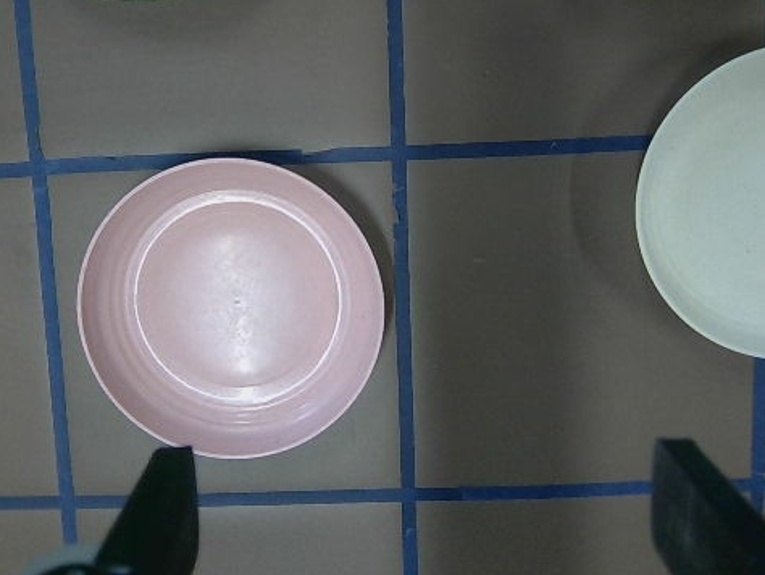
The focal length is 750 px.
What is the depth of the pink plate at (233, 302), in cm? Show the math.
True size ~ 20.6 cm
Opposite edges: (78, 307), (383, 307)
Apparent size = 383 - 78 = 305 px
Distance = focal length * true size / apparent size = 750 * 20.6 / 305 = 50.7 cm
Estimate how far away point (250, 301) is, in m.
0.511
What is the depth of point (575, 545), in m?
0.527
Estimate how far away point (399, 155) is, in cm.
49.6
